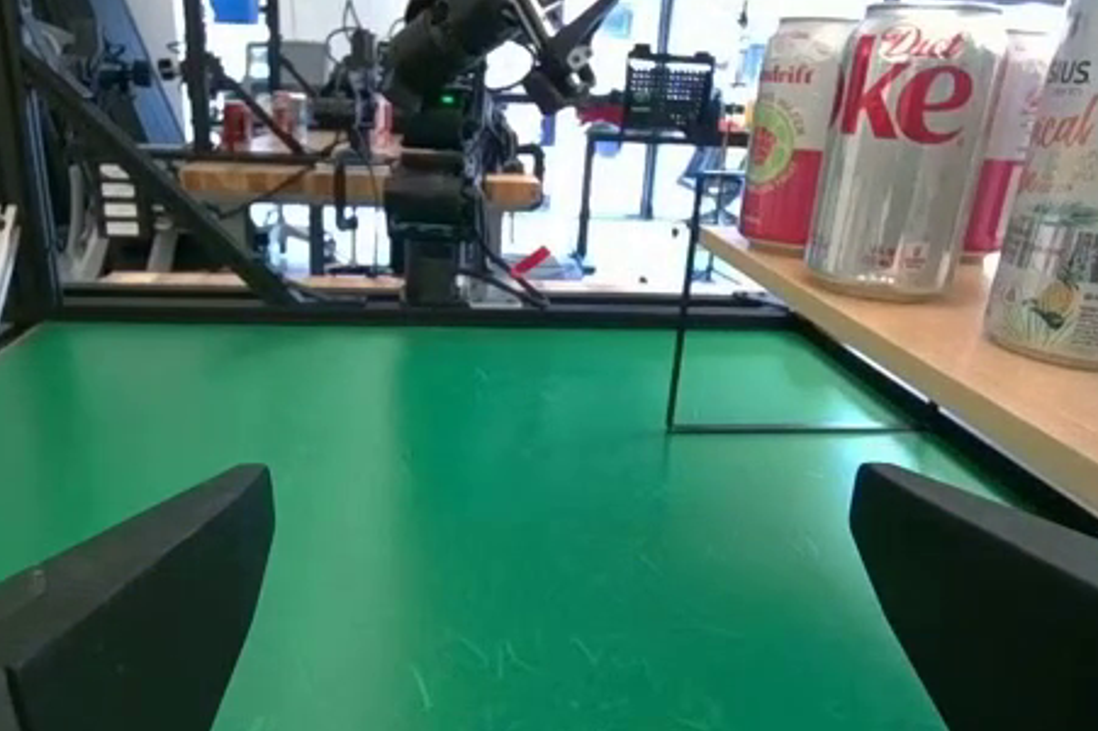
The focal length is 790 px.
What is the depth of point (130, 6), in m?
3.691
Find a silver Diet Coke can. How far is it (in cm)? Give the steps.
Location: (926, 49)
Edge pixels: (879, 295), (934, 5)
Size in the image = √((934 − 879)² + (295 − 5)²) = 295 px
Actual size ≈ 13.0 cm
Depth = focal length × actual size ÷ size in the image = 790 × 13.0 ÷ 295 = 34.8 cm
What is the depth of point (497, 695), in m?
0.355
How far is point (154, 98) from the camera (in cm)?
355.5
